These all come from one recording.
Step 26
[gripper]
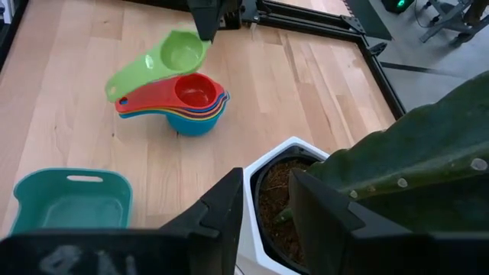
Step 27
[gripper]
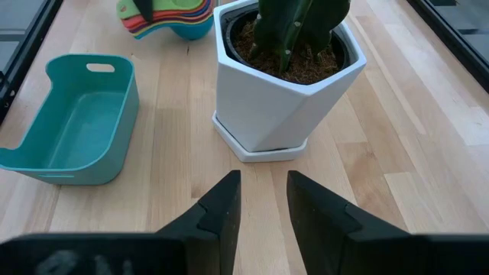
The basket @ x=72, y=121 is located 30.9 centimetres from the end effector's fingertips.
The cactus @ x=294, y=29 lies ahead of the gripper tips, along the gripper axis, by 10.2 centimetres.
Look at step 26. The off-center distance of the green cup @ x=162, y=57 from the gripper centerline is 10.4 centimetres left.
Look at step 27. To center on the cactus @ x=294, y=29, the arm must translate right.
